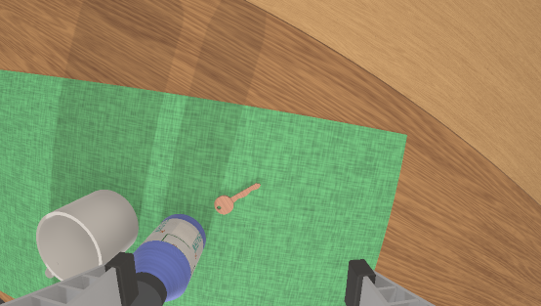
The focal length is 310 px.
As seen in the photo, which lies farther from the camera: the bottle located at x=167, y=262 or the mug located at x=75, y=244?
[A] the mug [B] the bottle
A
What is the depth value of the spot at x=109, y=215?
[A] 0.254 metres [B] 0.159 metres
A
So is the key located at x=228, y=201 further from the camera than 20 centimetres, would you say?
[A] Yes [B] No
A
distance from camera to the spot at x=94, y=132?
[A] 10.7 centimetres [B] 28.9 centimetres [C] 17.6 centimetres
B
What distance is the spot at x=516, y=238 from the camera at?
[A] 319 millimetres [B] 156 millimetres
A
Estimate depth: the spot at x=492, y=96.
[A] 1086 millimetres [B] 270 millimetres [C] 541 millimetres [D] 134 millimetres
A
